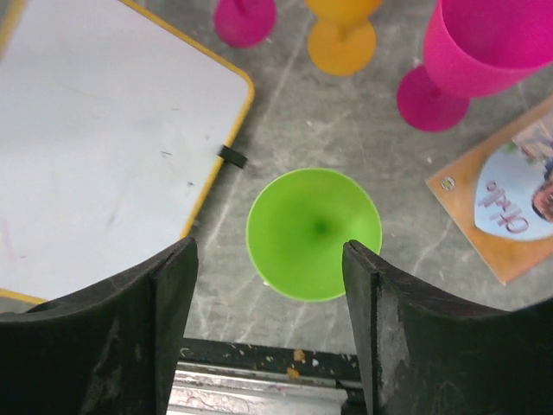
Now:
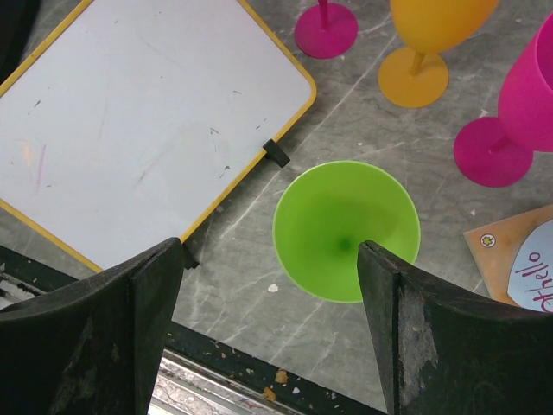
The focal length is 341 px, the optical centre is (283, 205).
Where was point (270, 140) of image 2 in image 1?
[223, 146]
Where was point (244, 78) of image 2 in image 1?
[179, 93]
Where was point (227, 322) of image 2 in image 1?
[236, 323]
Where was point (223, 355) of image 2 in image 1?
[241, 353]
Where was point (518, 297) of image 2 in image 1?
[485, 226]
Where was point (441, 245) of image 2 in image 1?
[408, 199]
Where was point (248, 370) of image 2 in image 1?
[268, 358]
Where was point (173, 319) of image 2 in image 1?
[186, 335]
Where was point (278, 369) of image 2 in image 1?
[294, 350]
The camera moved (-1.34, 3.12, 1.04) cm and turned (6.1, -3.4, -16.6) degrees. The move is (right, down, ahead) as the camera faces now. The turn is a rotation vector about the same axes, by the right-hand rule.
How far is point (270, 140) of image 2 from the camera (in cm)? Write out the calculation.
Same point in image 1: (223, 146)
Lens distortion: small
Corrected for the turn = (223, 146) rotated by (-6.1, 3.4, 16.6) degrees = (258, 171)
Parallax in y = 171 - 140 = 31 px
Pixels from centre = 171 - 205 = -34 px
Depth = (focal length * move down - pixels from centre * move ahead) / parallax = (341 * 3.12 - (-34) * 1.04) / 31 = (1063.92 - (-35.36)) / 31 = 1099.28 / 31 = 35.5 cm
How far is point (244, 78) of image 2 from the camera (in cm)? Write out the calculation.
Same point in image 1: (179, 93)
Lens distortion: small
Corrected for the turn = (179, 93) rotated by (-6.1, 3.4, 16.6) degrees = (233, 112)
Parallax in y = 112 - 78 = 34 px
Pixels from centre = 112 - 205 = -93 px
Depth = (focal length * move down - pixels from centre * move ahead) / parallax = (341 * 3.12 - (-93) * 1.04) / 34 = (1063.92 - (-96.72)) / 34 = 1160.64 / 34 = 34.1 cm
